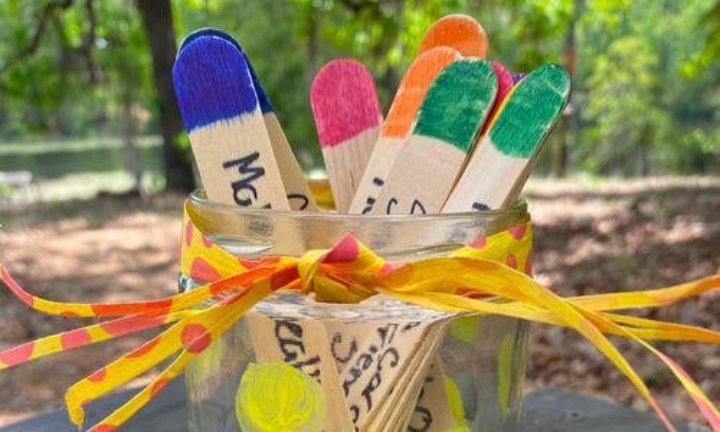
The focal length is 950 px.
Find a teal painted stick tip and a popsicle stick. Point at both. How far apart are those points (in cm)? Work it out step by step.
Teal painted stick tip: at (457, 102), depth ≈ 22.0 cm
Popsicle stick: at (274, 133), depth ≈ 23.7 cm
Difference across the image ≈ 4.4 cm
Depth difference = 23.7 − 22.0 = 1.7 cm
Distance = √(difference across the image² + depth difference²) = √(4.4² + 1.7²) = 4.7 cm
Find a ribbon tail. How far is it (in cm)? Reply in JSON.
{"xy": [166, 347], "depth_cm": 21.0}
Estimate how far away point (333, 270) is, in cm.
20.3
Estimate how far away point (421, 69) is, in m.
0.235
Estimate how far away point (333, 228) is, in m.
0.205
